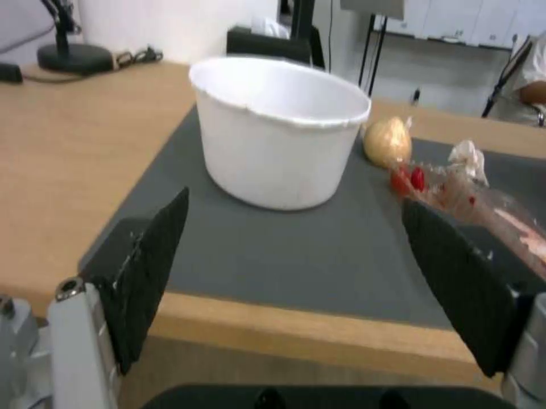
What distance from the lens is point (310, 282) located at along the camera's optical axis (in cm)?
25.5

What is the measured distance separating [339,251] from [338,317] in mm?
69

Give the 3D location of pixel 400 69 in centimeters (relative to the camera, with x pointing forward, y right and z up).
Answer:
(284.3, 132.1, 105.8)

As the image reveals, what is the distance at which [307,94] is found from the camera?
0.444 m

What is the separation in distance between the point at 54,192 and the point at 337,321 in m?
0.310

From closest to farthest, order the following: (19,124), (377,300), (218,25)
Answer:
(377,300), (19,124), (218,25)

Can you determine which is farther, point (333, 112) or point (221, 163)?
point (333, 112)

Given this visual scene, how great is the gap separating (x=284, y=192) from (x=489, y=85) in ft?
11.529

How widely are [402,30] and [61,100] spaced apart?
2.880 m

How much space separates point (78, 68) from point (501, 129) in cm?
103.5

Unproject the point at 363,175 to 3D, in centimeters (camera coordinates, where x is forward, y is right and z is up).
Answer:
(42.0, 13.8, 3.5)

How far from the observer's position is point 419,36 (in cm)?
261.7

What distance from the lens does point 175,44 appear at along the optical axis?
2.640 ft

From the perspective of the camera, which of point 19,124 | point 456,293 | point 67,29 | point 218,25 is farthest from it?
point 218,25

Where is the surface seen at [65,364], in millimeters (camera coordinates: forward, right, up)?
(60, -45, -26)

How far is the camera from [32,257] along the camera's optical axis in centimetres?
23.4

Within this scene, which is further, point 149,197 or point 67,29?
point 67,29

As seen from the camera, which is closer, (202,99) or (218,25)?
(202,99)

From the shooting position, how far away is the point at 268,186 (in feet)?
1.003

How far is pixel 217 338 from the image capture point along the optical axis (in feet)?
0.723

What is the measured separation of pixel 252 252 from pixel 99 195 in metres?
0.180

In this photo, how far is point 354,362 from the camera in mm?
221

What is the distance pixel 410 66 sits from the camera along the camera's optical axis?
2.824 metres
